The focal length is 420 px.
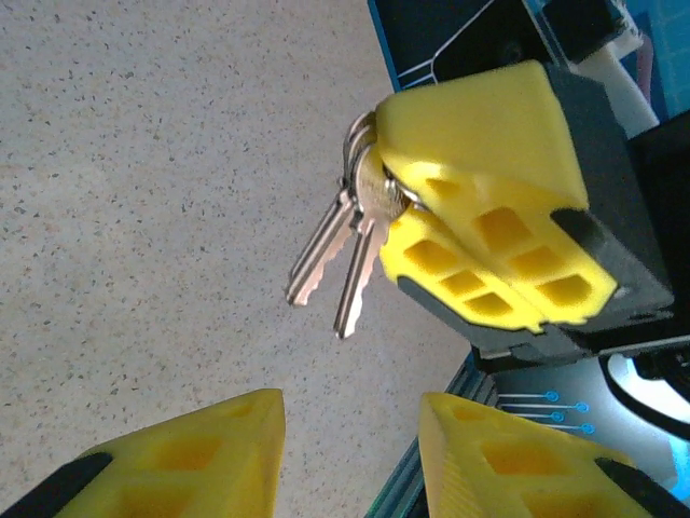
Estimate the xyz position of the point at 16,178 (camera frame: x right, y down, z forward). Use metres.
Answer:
(-0.178, -0.043, 0.225)

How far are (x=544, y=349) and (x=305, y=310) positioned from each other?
0.940 feet

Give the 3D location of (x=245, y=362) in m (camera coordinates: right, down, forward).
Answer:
(-0.076, 0.079, 0.322)

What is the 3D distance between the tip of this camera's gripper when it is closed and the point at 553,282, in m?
0.05

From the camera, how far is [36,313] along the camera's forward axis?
8.74 inches

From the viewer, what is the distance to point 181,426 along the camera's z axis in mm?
71

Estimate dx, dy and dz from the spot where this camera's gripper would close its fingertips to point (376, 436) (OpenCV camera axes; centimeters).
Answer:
(3.2, 15.0, 34.0)

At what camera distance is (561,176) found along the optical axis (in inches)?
2.84

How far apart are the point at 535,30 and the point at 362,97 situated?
0.40m

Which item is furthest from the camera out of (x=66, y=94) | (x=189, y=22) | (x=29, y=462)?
(x=189, y=22)

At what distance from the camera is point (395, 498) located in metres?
0.44

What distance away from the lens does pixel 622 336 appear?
0.344 feet

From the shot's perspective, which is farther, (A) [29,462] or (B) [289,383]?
(B) [289,383]

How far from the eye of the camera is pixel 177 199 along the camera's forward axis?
299 mm

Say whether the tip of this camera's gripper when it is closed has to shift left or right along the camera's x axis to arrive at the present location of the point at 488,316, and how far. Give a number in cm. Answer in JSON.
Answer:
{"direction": "right", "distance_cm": 3.5}

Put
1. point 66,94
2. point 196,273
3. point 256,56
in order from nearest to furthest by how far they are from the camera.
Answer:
point 66,94 → point 196,273 → point 256,56

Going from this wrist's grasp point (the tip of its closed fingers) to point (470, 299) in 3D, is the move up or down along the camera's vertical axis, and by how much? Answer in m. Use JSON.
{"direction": "up", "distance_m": 0.024}

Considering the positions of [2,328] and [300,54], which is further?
[300,54]

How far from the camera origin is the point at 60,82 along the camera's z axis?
0.25m

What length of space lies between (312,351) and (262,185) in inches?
6.08

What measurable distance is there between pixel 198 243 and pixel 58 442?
0.15m

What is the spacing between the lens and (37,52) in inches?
9.58

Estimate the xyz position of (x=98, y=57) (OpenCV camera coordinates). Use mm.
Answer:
(-161, -131, 271)

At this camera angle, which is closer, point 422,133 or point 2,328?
point 422,133

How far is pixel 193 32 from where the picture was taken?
335 mm

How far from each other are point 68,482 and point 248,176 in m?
0.32

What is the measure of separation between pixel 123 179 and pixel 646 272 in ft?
0.93
